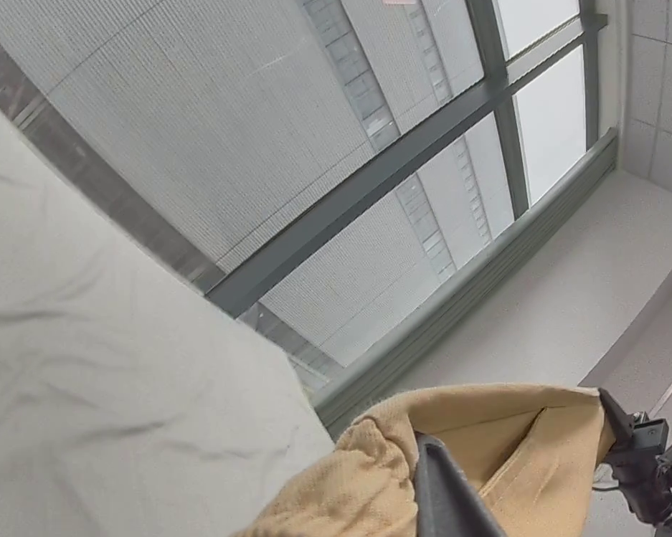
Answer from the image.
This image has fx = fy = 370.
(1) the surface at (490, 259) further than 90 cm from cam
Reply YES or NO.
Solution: YES
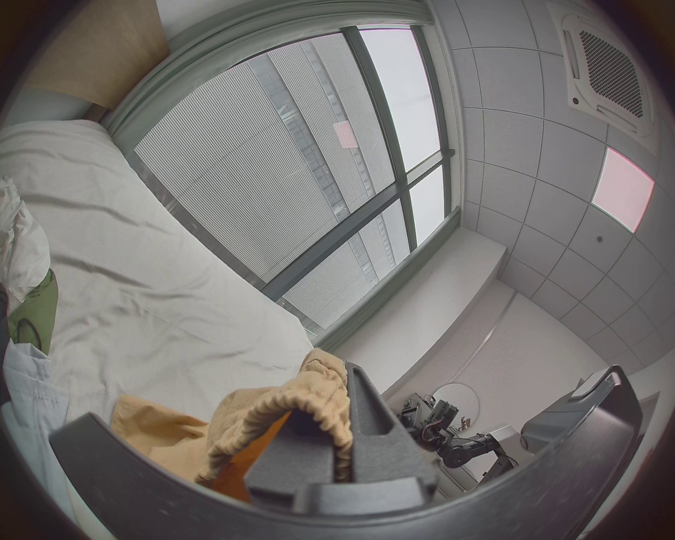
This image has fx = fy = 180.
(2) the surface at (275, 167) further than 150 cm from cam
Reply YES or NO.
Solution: NO
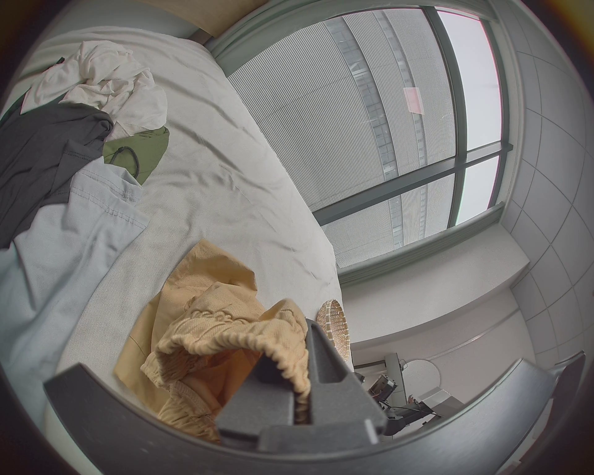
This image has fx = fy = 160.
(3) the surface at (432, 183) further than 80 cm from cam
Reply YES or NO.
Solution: YES
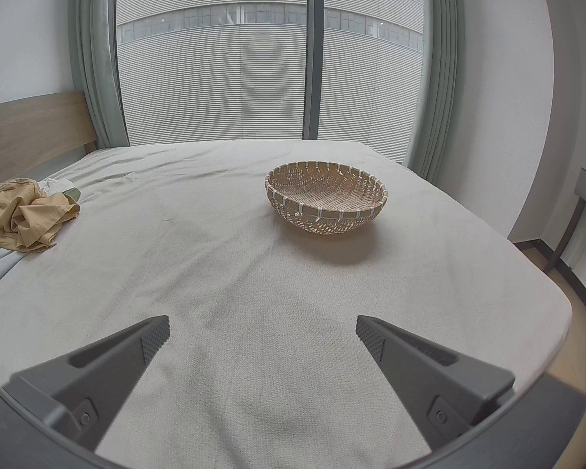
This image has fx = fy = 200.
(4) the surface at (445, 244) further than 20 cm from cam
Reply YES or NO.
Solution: YES
